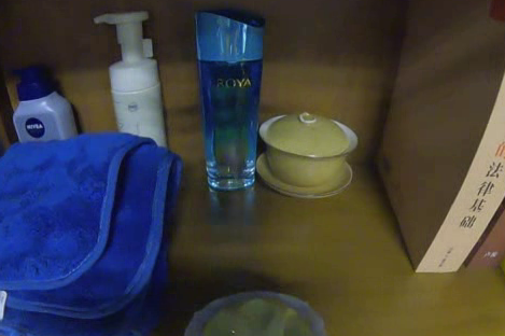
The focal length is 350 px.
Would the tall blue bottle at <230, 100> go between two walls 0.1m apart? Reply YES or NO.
YES.
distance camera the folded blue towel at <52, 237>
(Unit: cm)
19.1cm.
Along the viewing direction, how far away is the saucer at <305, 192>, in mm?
320mm.
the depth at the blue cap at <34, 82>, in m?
0.279m.
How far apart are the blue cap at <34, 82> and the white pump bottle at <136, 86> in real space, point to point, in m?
0.115m.
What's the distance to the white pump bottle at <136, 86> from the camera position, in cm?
28.7cm.
